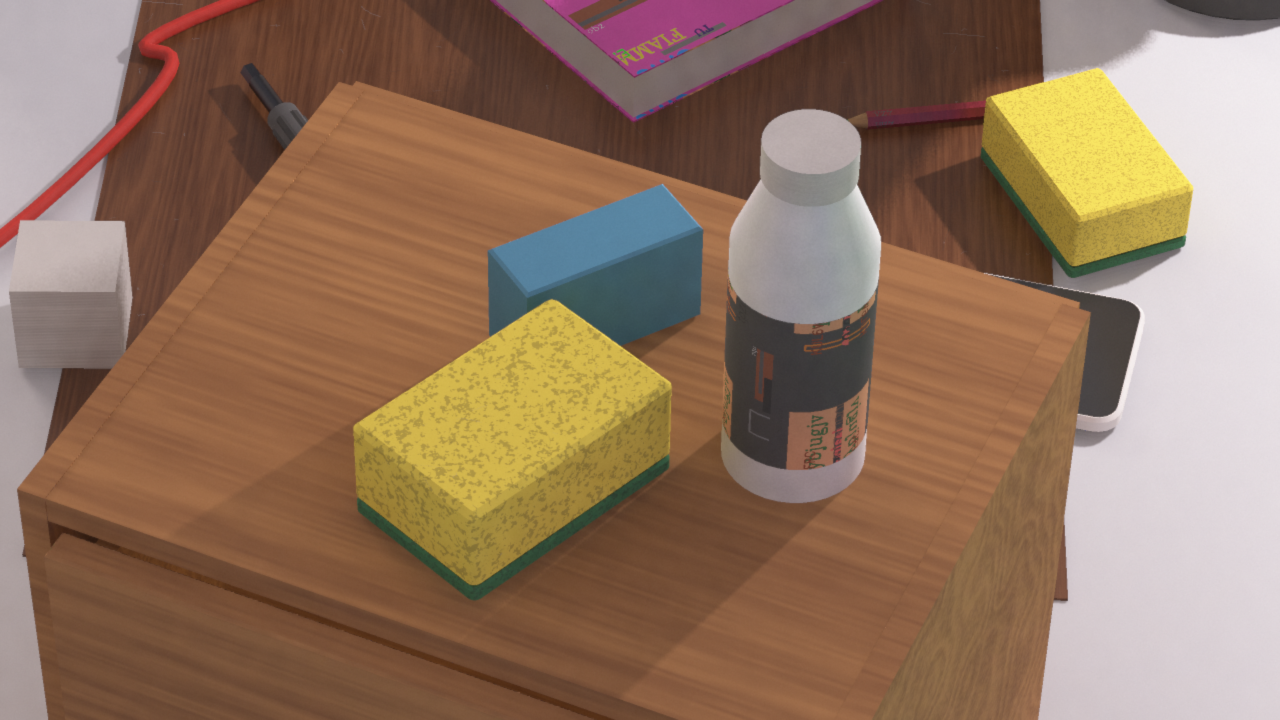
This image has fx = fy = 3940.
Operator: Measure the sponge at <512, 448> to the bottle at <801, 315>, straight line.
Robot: Roughly 0.10 m
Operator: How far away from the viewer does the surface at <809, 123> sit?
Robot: Roughly 1.19 m
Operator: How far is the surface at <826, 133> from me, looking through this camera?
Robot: Roughly 1.19 m
